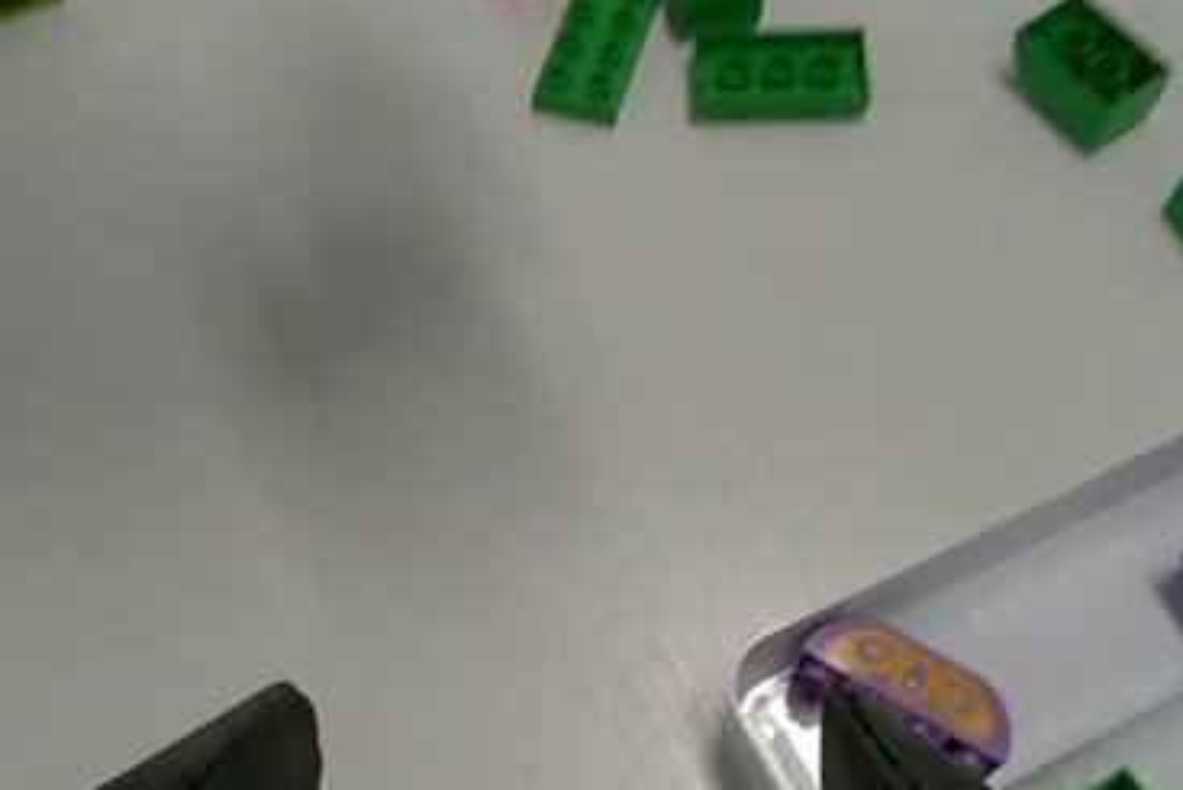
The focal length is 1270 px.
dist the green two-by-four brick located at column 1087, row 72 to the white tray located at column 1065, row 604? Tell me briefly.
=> Best guess: 19.5 cm.
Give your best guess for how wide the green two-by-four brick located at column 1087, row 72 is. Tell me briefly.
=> I'd estimate 5.3 cm.
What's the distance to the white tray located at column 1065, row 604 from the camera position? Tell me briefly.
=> The depth is 39.0 cm.
